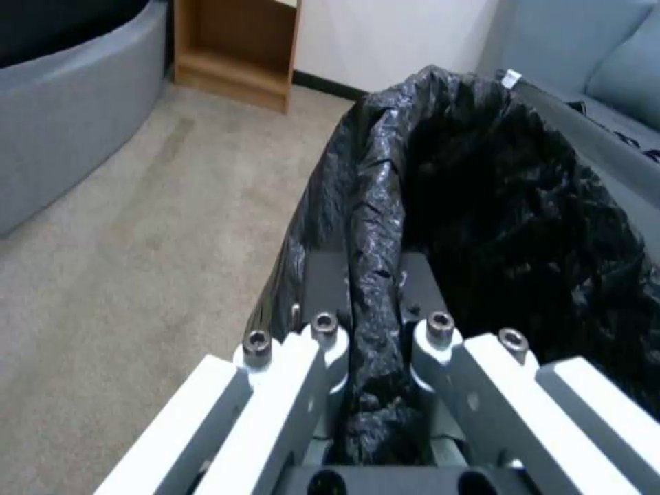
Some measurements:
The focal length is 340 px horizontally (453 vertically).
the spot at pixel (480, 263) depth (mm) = 219
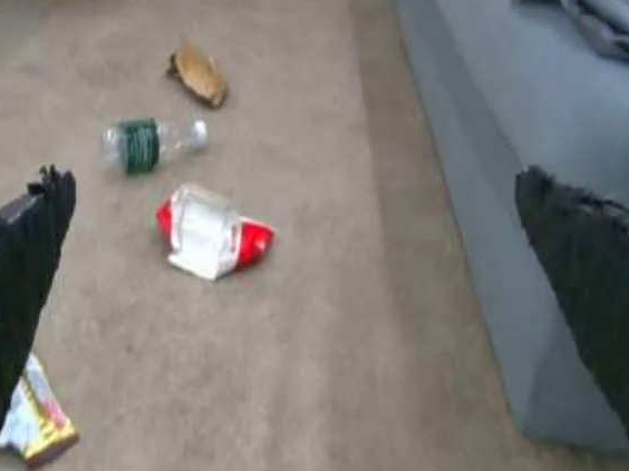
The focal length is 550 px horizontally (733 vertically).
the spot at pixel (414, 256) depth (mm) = 786
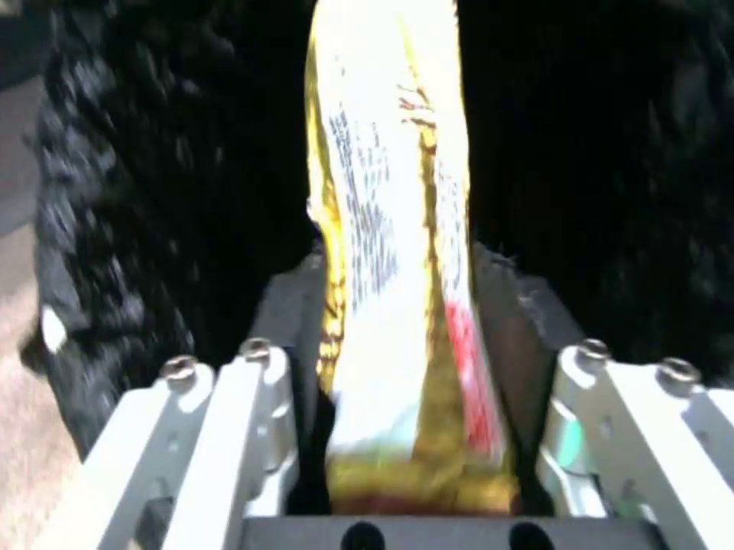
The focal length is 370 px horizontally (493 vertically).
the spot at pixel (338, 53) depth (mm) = 120
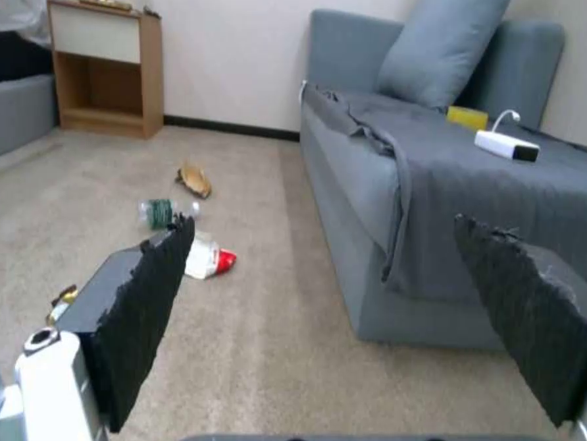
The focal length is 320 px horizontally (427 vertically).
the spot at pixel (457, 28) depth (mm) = 1203
